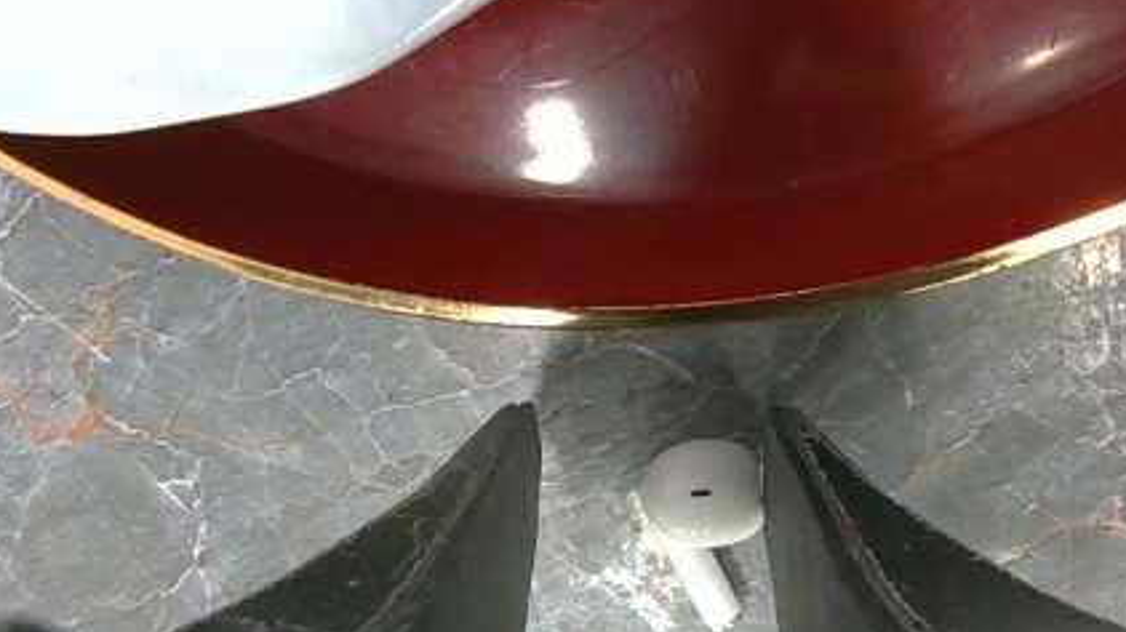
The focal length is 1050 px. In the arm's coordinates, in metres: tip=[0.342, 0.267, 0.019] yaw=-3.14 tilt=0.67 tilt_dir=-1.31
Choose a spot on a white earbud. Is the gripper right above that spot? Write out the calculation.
White earbud: at (703, 497)
Spot straight below the gripper: (660, 415)
Gap right in the image ≈ 0.008 m
Gap up in the image ≈ -0.011 m
Image right, in the arm's axes = (cos(yaw), sin(yaw)) = (cos(-3.14), sin(-3.14)) = (-1.000, -0.002)
Image up, in the arm's axes = (-sin(yaw), cos(yaw)) = (0.002, -1.000)
Move = gap right · image right + gap up · image up = 0.008 · (-1.000, -0.002) + (-0.011) · (0.002, -1.000) = (-0.008, 0.011) m
Target = tip + move = (0.342, 0.267) + (-0.008, 0.011) = (0.334, 0.278) m
Distance to move = √((-0.008)² + 0.011²) = 0.014 m
Lined up (within 0.02 m)? 0.014 < 0.02, so yes
